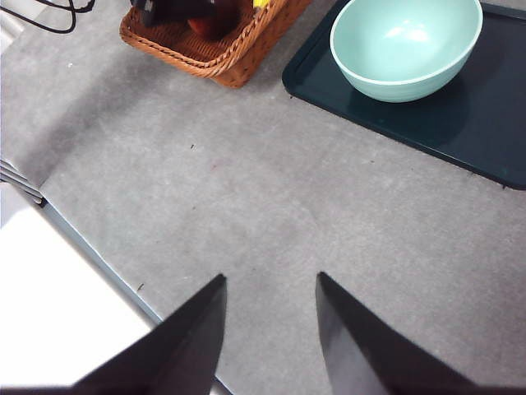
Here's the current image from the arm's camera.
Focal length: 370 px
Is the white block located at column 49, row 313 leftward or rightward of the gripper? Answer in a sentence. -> To line up with the white block located at column 49, row 313, the gripper must shift left.
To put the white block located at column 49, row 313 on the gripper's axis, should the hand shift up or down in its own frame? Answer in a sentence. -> For pointing at the white block located at column 49, row 313, the required vertical shift in gripper coordinates is down.
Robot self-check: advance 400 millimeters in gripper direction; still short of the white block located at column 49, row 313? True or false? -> false
